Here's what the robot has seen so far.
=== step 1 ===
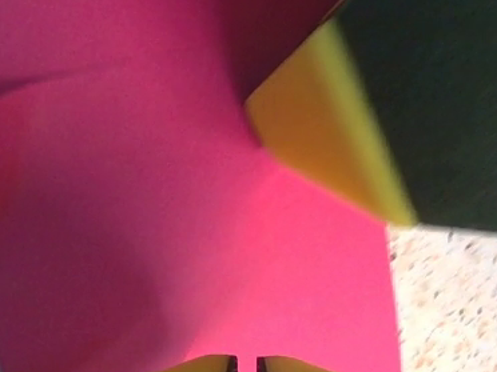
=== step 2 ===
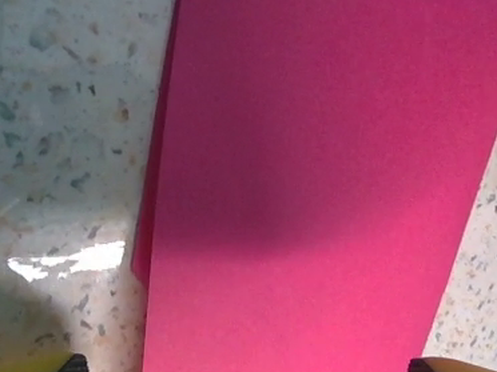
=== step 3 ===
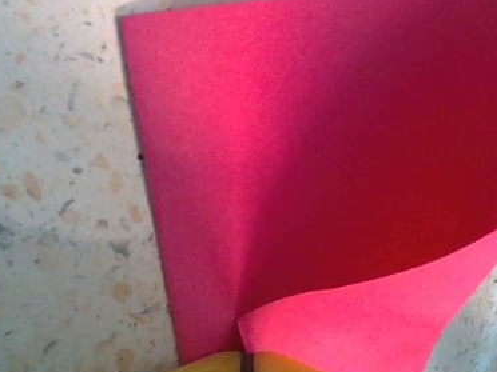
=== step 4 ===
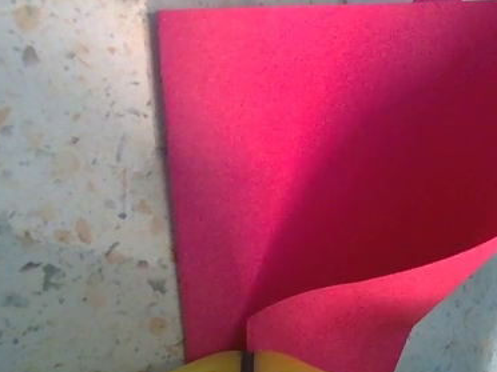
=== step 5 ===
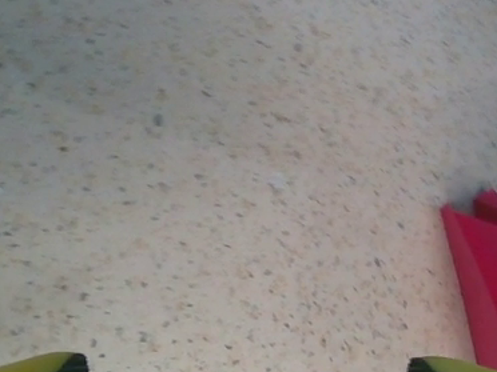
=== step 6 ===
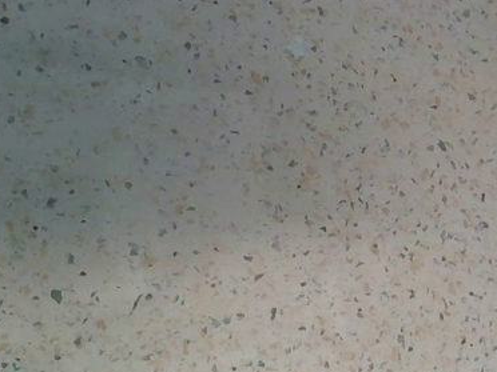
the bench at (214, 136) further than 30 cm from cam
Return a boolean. false
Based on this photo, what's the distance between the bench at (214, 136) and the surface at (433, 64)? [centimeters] 10 cm
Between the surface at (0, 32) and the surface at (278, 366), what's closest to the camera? the surface at (0, 32)
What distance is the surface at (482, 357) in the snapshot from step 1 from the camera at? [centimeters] 16 cm
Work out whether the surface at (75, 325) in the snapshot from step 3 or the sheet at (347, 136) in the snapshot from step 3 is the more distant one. the sheet at (347, 136) in the snapshot from step 3
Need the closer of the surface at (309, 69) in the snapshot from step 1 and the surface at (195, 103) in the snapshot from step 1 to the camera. the surface at (309, 69) in the snapshot from step 1
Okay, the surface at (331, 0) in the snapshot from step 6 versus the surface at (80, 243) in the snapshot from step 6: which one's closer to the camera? the surface at (80, 243) in the snapshot from step 6
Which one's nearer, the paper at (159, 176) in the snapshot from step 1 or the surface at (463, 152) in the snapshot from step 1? the surface at (463, 152) in the snapshot from step 1
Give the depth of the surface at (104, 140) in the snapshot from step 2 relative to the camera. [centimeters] 8 cm
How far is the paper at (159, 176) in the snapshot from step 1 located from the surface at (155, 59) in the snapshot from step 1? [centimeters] 2 cm
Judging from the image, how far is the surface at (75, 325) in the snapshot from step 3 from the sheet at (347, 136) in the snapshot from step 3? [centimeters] 5 cm
